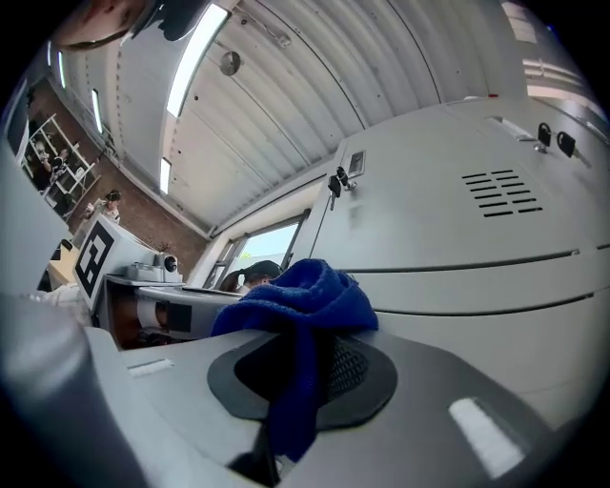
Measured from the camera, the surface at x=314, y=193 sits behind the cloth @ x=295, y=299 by 59 inches.
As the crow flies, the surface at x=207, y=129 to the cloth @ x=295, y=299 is 96 inches.
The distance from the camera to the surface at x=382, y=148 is 9 inches.
